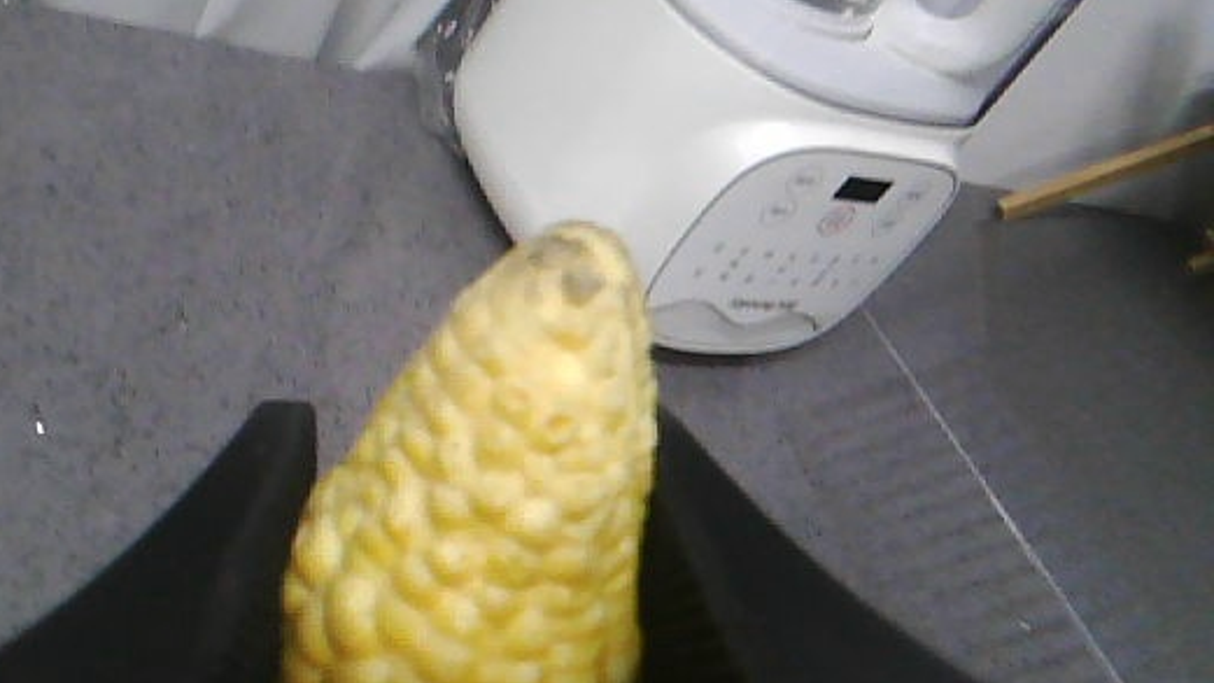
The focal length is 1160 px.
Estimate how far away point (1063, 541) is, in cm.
61.8
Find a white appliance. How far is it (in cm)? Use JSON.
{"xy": [704, 57], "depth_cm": 47.2}
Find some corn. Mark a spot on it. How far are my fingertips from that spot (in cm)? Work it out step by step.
Where the fingertips would meet: pixel (470, 492), depth ≈ 12.0 cm
Corn: pixel (460, 616), depth ≈ 8.1 cm
Forward = object depth - fingertip depth = 8.1 - 12.0 = -3.9 cm
Right of the fingertips ≈ -0.1 cm
Down from the fingertips ≈ -0.1 cm
Total distance = sqrt(forward^2 + right^2 + down^2) = sqrt((-3.9)^2 + (-0.1)^2 + (-0.1)^2) = 3.9 cm
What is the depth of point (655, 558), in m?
0.089
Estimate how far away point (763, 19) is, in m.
0.481
